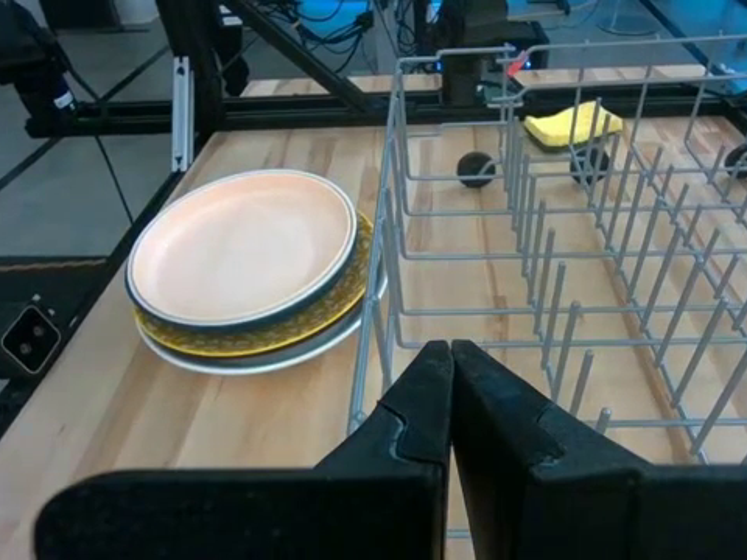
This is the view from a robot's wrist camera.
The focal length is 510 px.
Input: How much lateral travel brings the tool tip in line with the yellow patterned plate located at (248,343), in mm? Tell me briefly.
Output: Looks like 136 millimeters to the left.
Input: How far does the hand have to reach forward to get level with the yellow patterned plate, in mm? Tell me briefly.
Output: 236 millimeters.
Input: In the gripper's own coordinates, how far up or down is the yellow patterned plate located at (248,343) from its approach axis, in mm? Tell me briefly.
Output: Move the gripper 122 millimeters down.
